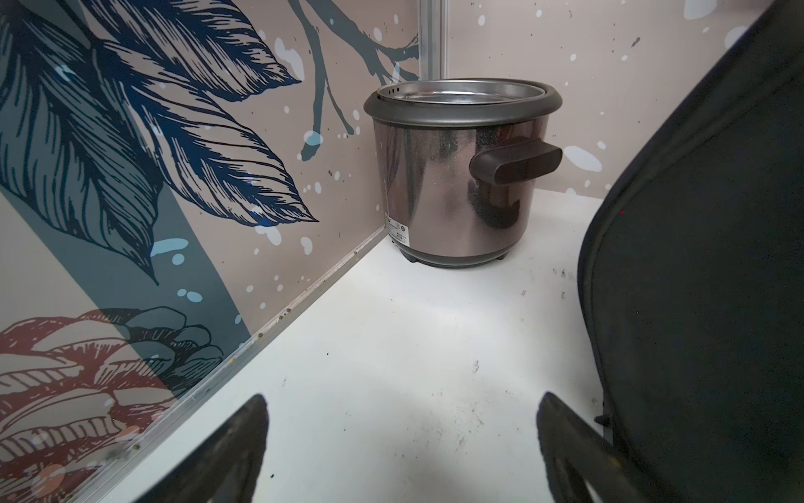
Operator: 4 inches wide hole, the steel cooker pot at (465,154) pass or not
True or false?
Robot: False
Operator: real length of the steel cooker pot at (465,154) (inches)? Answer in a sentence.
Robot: I make the steel cooker pot at (465,154) about 9.3 inches.
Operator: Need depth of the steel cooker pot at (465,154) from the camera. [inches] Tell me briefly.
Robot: 9.8 inches or so.
